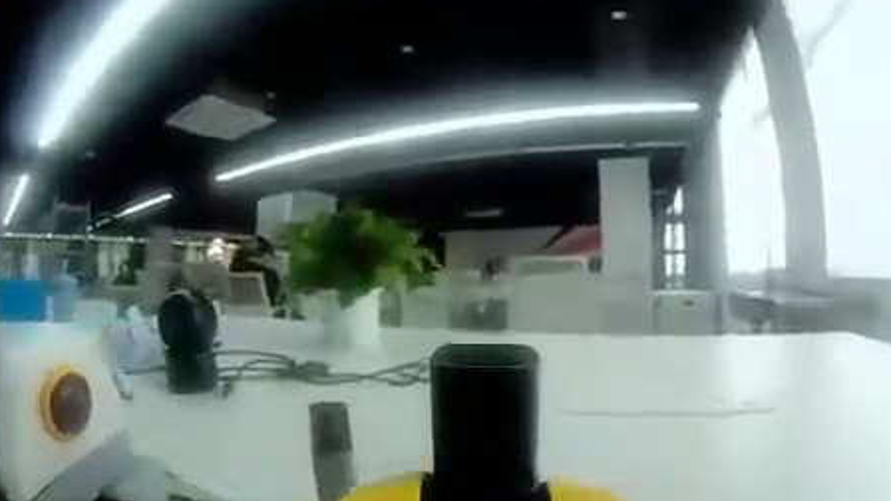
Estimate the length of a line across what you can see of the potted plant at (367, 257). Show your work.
True span ≈ 23.7 cm
Endpoints: (316, 296), (406, 229)
Span in pixels = sqrt((406 - 316)^2 + (296 - 229)^2) = 112 px
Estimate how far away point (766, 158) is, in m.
2.481
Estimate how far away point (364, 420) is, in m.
0.423
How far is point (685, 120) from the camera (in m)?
4.159
